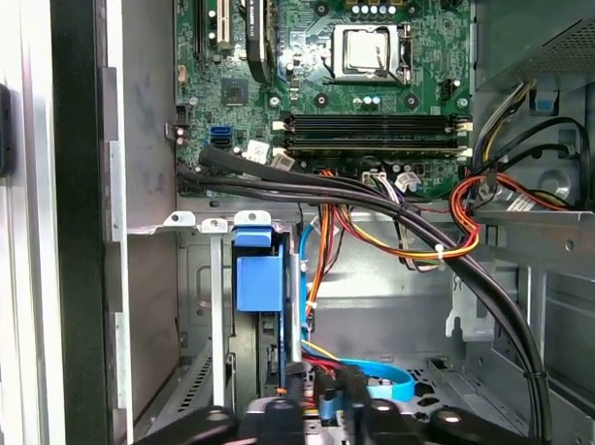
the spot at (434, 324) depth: 34.4 cm
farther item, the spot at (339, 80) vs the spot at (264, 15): the spot at (339, 80)
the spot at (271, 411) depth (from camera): 10.4 cm
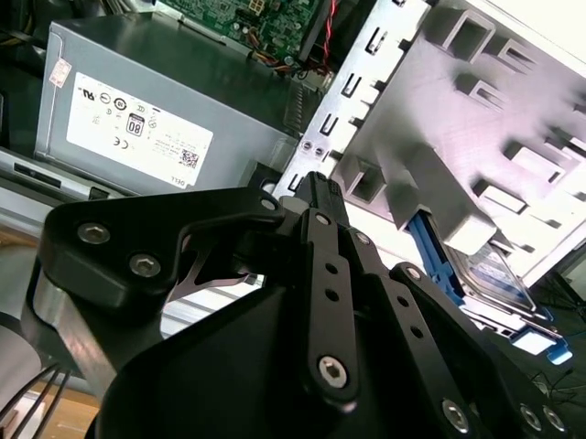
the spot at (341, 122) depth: 18.3 cm
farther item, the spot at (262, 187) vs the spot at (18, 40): the spot at (18, 40)
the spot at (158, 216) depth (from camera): 8.8 cm
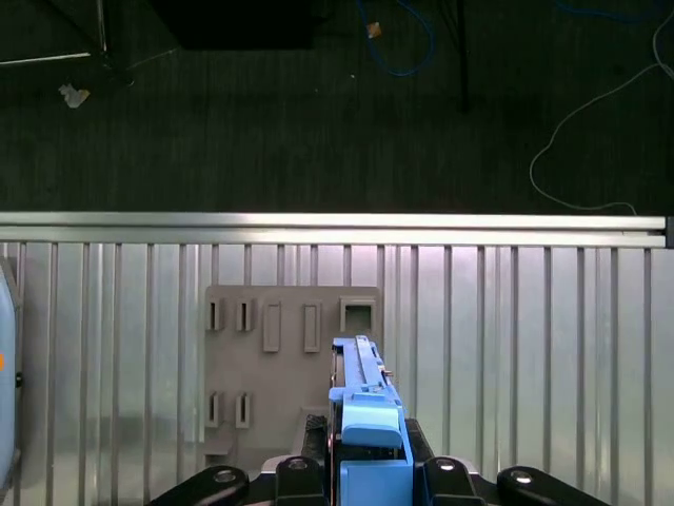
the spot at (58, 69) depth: 134.5 cm
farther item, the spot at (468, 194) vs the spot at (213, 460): the spot at (468, 194)
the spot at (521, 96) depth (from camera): 132.9 cm
